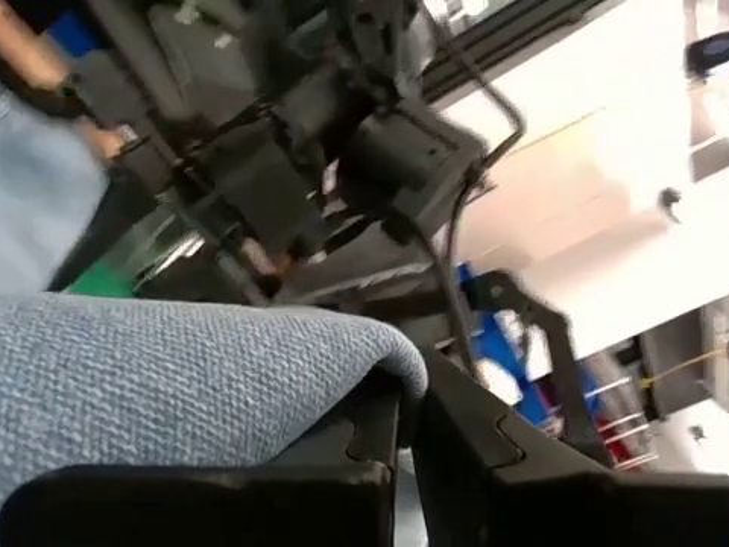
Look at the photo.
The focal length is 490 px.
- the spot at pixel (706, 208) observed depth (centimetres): 299.4
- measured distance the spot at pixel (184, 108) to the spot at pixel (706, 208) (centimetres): 321.2
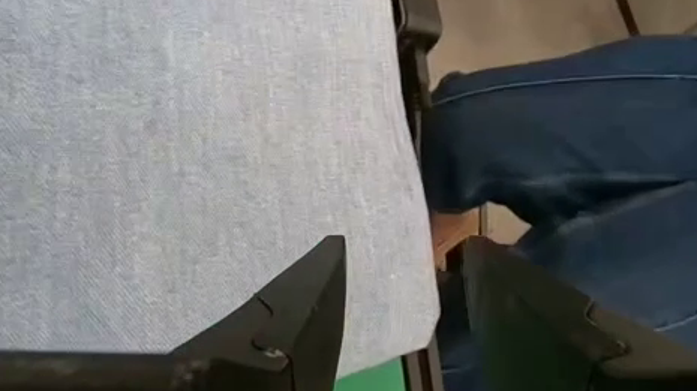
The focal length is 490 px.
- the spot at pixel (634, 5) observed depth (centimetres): 198.7
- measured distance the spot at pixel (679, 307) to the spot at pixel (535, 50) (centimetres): 137.5
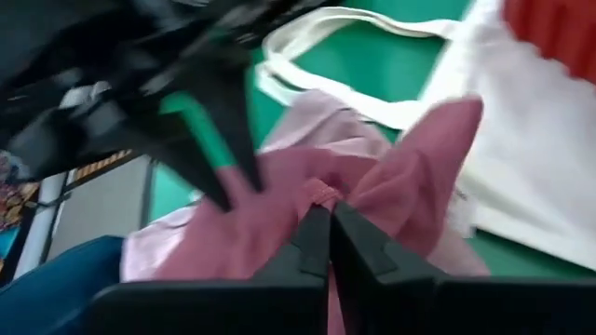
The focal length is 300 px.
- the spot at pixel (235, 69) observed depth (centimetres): 15.6
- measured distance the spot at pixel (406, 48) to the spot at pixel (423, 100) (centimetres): 8.9
